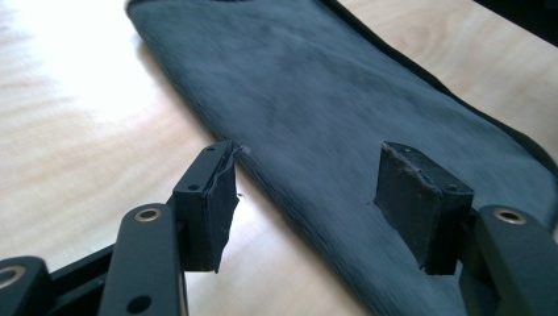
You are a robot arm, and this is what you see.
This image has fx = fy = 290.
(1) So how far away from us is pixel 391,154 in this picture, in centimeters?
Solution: 9.2 cm
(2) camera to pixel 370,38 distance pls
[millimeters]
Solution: 265 mm
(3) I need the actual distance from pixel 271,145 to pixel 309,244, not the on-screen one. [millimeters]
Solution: 63 mm
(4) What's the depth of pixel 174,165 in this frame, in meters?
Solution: 0.164 m
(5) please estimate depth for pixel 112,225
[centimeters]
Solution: 13.8 cm
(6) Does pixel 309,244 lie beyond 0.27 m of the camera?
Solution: no
